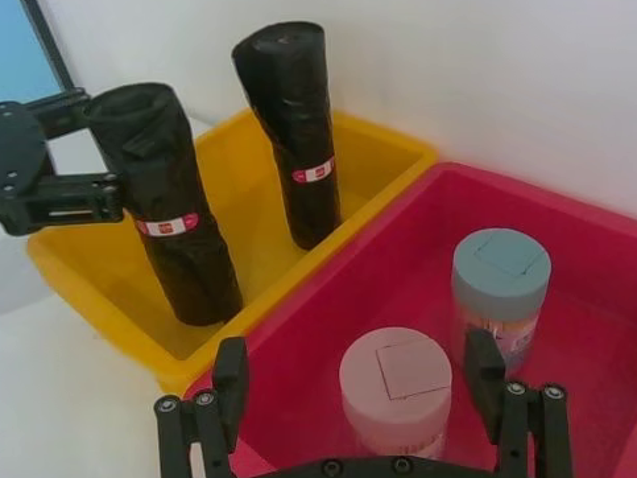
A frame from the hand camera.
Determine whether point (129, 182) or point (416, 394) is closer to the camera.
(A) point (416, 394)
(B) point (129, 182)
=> A
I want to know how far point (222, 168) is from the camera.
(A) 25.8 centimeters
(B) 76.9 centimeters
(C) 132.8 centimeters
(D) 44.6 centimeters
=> D
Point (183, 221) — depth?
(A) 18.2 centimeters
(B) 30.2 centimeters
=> B
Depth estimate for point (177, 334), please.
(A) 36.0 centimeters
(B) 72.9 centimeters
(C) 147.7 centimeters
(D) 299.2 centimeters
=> A
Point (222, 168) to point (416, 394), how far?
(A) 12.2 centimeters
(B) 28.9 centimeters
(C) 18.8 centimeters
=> B
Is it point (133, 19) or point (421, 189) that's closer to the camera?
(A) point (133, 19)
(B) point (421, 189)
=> B
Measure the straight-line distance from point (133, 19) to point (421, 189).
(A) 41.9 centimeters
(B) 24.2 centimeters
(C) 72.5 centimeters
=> A
